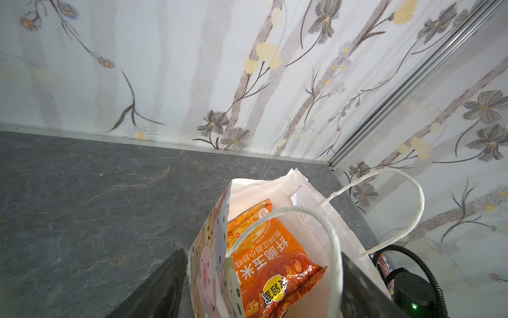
To keep away from the orange snack packet at (x=277, y=274), should the gripper head left or head right?
Left.
Camera directions only: what left/right, up/down and forward/back move takes the bag at (x=209, y=247) to the orange snack packet at (x=277, y=274)? [cm]
Right by 7.8 centimetres, down by 4.2 centimetres, forward by 2.5 centimetres.
